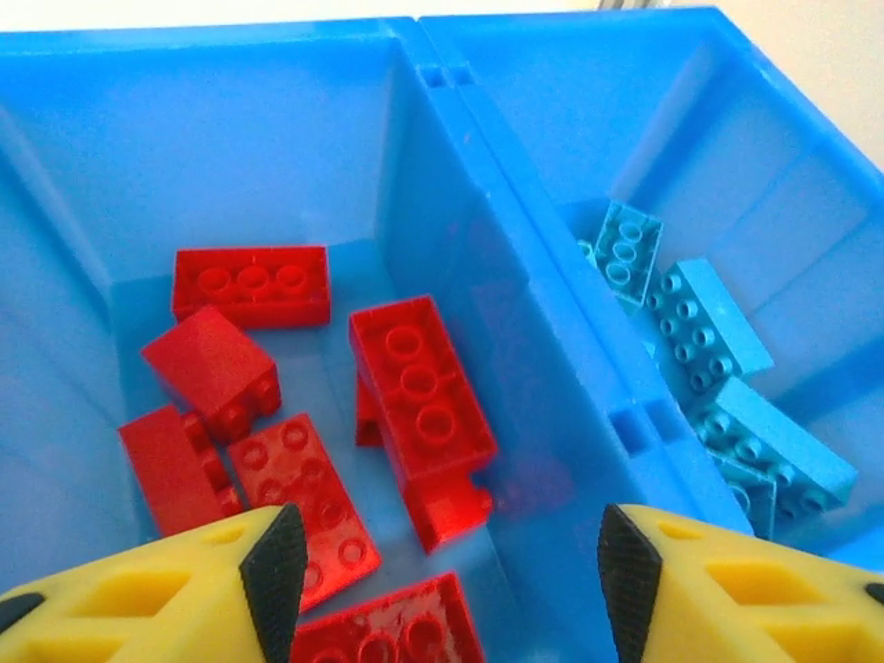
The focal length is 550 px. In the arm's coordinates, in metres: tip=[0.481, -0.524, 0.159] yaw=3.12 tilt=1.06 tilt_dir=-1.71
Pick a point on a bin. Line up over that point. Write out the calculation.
Bin: at (416, 28)
Going straight down, the gripper lands at: (388, 610)
Error right in the image ~ -0.010 m, ignoring height (the point only appears right of the landing spot because of the viewpoint)
Error up in the image ~ 0.182 m
Image right, in the arm's axes = (cos(yaw), sin(yaw)) = (cos(3.12), sin(3.12)) = (-1.000, 0.022)
Image up, in the arm's axes = (-sin(yaw), cos(yaw)) = (-0.022, -1.000)
Move = error right * image right + error up * image up = -0.010 * (-1.000, 0.022) + 0.182 * (-0.022, -1.000) = (0.006, -0.182) m
New position = tip + move = (0.481, -0.524) + (0.006, -0.182) = (0.487, -0.706) m
Length of the move = sqrt(0.006**2 + (-0.182)**2) = 0.182 m
Lined up before the move (within 0.02 m)? 0.182 >= 0.02, so no
